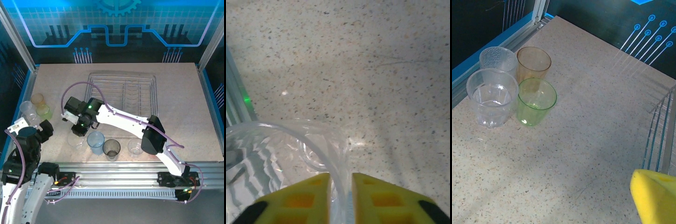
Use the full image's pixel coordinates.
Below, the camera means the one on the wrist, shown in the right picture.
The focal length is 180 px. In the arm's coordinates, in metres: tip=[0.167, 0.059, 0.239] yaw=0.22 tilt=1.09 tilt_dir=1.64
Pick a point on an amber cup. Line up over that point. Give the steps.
Amber cup: at (533, 63)
Going straight down, the gripper lands at: (500, 215)
Offset right in the picture ~ 0.037 m
Offset up in the picture ~ 0.310 m
Picture right, in the arm's axes = (cos(yaw), sin(yaw)) = (cos(0.22), sin(0.22)) = (0.976, 0.218)
Picture up, in the arm's axes = (-sin(yaw), cos(yaw)) = (-0.218, 0.976)
Move = offset right * picture right + offset up * picture up = 0.037 * (0.976, 0.218) + 0.310 * (-0.218, 0.976) = (-0.031, 0.311) m
New position = tip + move = (0.167, 0.059) + (-0.031, 0.311) = (0.136, 0.370) m
Length of the move = sqrt((-0.031)**2 + 0.311**2) = 0.313 m
Lined up before moving (within 0.02 m)? 0.313 >= 0.02, so no
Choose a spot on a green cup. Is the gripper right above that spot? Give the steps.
Green cup: at (536, 100)
Going straight down, the gripper lands at: (500, 215)
Offset right in the picture ~ 0.050 m
Offset up in the picture ~ 0.217 m
Picture right, in the arm's axes = (cos(yaw), sin(yaw)) = (cos(0.22), sin(0.22)) = (0.976, 0.218)
Picture up, in the arm's axes = (-sin(yaw), cos(yaw)) = (-0.218, 0.976)
Move = offset right * picture right + offset up * picture up = 0.050 * (0.976, 0.218) + 0.217 * (-0.218, 0.976) = (0.001, 0.223) m
New position = tip + move = (0.167, 0.059) + (0.001, 0.223) = (0.168, 0.282) m
Length of the move = sqrt(0.001**2 + 0.223**2) = 0.223 m
Lined up (within 0.02 m)? 0.223 >= 0.02, so no
